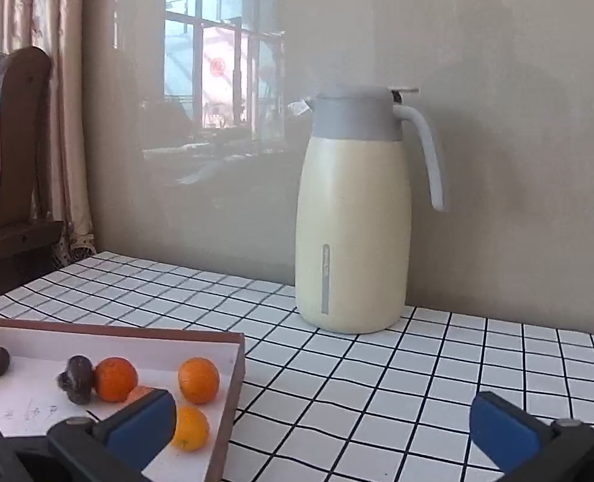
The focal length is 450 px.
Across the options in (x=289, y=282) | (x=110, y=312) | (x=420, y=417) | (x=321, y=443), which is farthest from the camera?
(x=289, y=282)

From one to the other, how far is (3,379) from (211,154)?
44.6 centimetres

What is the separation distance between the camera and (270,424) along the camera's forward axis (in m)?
0.357

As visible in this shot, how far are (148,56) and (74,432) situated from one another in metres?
0.755

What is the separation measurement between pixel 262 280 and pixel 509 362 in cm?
39.4

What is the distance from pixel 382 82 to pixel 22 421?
55.6 centimetres

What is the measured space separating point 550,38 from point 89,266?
0.765 meters

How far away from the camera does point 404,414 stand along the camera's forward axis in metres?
0.365

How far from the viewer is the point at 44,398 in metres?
0.365

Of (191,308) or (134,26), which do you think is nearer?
(191,308)

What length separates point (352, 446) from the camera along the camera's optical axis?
0.327m

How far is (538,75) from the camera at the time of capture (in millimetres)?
475

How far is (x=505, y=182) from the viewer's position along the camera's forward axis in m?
0.523

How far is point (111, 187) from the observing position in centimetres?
81.0

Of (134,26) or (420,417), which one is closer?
(420,417)

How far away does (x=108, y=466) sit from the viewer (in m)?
0.068

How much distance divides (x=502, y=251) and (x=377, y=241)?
0.187 meters

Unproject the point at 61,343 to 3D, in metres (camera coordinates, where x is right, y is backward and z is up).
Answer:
(-0.246, -0.422, -0.100)

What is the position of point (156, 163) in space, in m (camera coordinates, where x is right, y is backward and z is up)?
(-0.240, -0.750, 0.134)

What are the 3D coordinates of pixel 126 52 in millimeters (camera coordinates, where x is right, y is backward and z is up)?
(-303, -727, 339)

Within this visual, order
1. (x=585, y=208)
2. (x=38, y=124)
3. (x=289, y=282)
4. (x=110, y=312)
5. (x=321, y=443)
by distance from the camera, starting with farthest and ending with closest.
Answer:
(x=38, y=124)
(x=289, y=282)
(x=110, y=312)
(x=585, y=208)
(x=321, y=443)

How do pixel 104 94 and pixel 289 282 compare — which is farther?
pixel 104 94

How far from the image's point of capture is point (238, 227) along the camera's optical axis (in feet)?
2.313
